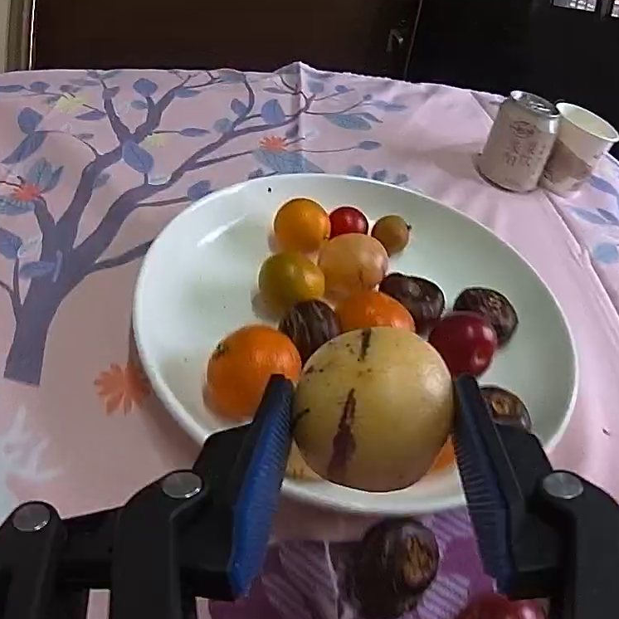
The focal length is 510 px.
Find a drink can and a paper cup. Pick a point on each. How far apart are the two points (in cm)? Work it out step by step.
Drink can: at (513, 157), depth ~ 48.2 cm
Paper cup: at (587, 138), depth ~ 47.1 cm
Offset across the image ~ 8.0 cm
Depth offset = 48.2 - 47.1 = 1.1 cm
Straight-line distance = sqrt(offset across the image**2 + depth offset**2) = sqrt(8.0**2 + 1.1**2) = 8.1 cm
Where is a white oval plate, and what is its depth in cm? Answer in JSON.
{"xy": [200, 269], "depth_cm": 29.8}
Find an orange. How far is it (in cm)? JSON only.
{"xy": [251, 355], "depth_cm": 22.1}
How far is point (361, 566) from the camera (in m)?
0.177
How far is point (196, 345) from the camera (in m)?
0.263
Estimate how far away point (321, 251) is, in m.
0.318
